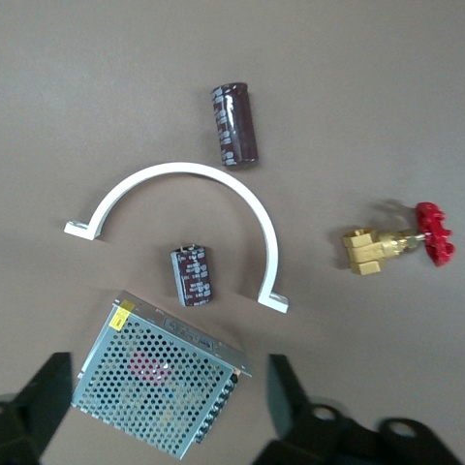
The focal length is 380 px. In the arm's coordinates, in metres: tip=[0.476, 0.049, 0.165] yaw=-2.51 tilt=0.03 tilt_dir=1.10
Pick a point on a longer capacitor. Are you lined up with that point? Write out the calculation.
Longer capacitor: at (235, 123)
Where the gripper would land: (186, 293)
Error right in the image ≈ 0.041 m
Error up in the image ≈ 0.136 m
Image right, in the arm's axes = (cos(yaw), sin(yaw)) = (cos(-2.51), sin(-2.51)) = (-0.807, -0.590)
Image up, in the arm's axes = (-sin(yaw), cos(yaw)) = (0.590, -0.807)
Move = error right × image right + error up × image up = 0.041 × (-0.807, -0.590) + 0.136 × (0.590, -0.807) = (0.047, -0.134) m
Goal = tip + move = (0.476, 0.049) + (0.047, -0.134) = (0.523, -0.085) m
Length of the move = √(0.047² + (-0.134)²) = 0.142 m
Lined up (within 0.02 m)? 0.142 ≥ 0.02, so no
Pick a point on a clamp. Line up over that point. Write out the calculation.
Clamp: at (177, 169)
Where the gripper would land: (186, 293)
Error right in the image ≈ -0.005 m
Error up in the image ≈ 0.102 m
Image right, in the arm's axes = (cos(yaw), sin(yaw)) = (cos(-2.51), sin(-2.51)) = (-0.807, -0.590)
Image up, in the arm's axes = (-sin(yaw), cos(yaw)) = (0.590, -0.807)
Move = error right × image right + error up × image up = -0.005 × (-0.807, -0.590) + 0.102 × (0.590, -0.807) = (0.064, -0.079) m
Goal = tip + move = (0.476, 0.049) + (0.064, -0.079) = (0.540, -0.030) m
Length of the move = √(0.064² + (-0.079)²) = 0.102 m
Lined up before moving (within 0.02 m)? 0.102 ≥ 0.02, so no
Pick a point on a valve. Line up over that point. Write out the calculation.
Valve: at (400, 244)
Where the gripper would land: (186, 293)
Error right in the image ≈ 0.173 m
Error up in the image ≈ 0.038 m
Image right, in the arm's axes = (cos(yaw), sin(yaw)) = (cos(-2.51), sin(-2.51)) = (-0.807, -0.590)
Image up, in the arm's axes = (-sin(yaw), cos(yaw)) = (0.590, -0.807)
Move = error right × image right + error up × image up = 0.173 × (-0.807, -0.590) + 0.038 × (0.590, -0.807) = (-0.117, -0.133) m
Goal = tip + move = (0.476, 0.049) + (-0.117, -0.133) = (0.359, -0.084) m
Length of the move = √((-0.117)² + (-0.133)²) = 0.177 m
Lined up before moving (within 0.02 m)? 0.177 ≥ 0.02, so no
